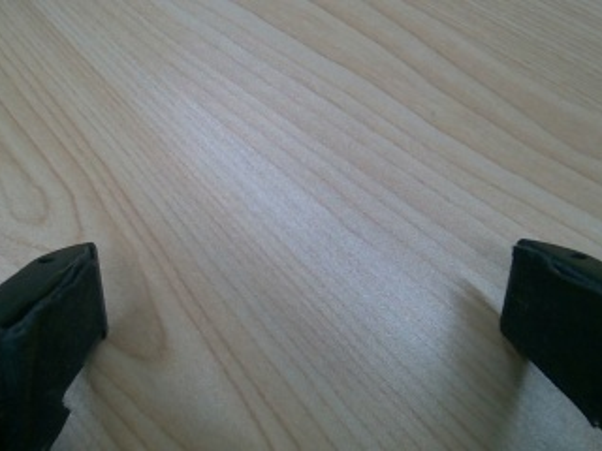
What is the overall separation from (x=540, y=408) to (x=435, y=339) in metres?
0.03

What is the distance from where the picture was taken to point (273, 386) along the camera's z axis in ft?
0.29

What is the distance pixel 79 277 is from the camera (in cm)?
6.9

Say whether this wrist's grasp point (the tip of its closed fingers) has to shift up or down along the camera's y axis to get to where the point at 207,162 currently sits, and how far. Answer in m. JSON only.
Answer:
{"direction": "up", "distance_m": 0.024}

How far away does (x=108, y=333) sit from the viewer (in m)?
0.09

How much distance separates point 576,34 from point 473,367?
4.98 inches

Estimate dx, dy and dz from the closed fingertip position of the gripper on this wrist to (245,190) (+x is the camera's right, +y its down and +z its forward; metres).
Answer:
(-0.014, -0.016, -0.002)

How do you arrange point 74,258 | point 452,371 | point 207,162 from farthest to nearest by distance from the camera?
point 207,162
point 452,371
point 74,258

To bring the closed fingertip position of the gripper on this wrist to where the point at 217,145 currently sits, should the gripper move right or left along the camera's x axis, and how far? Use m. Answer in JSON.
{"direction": "left", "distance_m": 0.023}

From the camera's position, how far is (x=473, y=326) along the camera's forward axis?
0.10m

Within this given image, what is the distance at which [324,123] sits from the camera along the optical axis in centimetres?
12.4

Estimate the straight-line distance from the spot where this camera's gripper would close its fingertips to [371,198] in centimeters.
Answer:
2.5

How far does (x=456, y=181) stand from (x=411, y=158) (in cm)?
1.4

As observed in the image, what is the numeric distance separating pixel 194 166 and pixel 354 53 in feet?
0.22

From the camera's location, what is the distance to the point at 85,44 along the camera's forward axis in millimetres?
133

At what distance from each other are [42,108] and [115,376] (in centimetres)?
8.7

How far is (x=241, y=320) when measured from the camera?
0.312 ft

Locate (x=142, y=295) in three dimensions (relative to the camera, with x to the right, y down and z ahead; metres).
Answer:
(-0.038, 0.017, 0.096)

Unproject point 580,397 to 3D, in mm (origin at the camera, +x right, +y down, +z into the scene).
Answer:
(46, 29, 72)

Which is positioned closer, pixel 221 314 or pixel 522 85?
pixel 221 314

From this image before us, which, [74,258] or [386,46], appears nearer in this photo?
[74,258]

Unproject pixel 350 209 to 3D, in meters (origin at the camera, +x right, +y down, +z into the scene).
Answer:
(0.013, -0.004, 0.111)

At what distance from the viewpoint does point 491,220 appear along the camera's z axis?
0.371 ft

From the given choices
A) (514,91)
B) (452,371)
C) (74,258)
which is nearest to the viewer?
(74,258)

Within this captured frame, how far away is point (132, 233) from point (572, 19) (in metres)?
0.17

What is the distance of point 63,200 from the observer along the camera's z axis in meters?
0.11

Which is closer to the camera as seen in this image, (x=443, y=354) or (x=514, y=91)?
(x=443, y=354)
